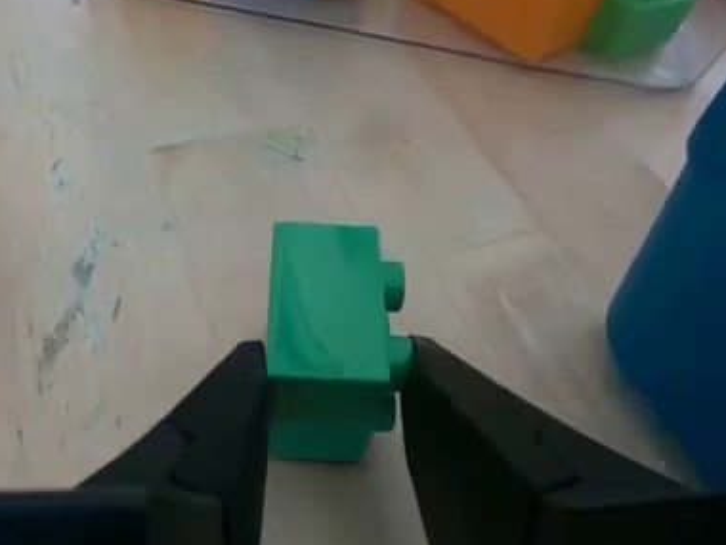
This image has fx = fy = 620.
(1) Please report the distance between the lens and the small green brick at [327, 335]. Answer in a sentence.
Solution: Looking through the camera, the small green brick at [327, 335] is about 101 millimeters away.
(2) Tell me how far into the scene pixel [46, 383] sits, measured from the camera. Tell me briefly.
Solution: Along the camera's viewing axis, pixel [46, 383] is 119 millimeters out.
(3) Pick the nearer of pixel [386, 339] and pixel [234, 253]. Answer in a sentence.
Solution: In this photo, of pixel [386, 339] and pixel [234, 253], the one closer to the camera is pixel [386, 339].
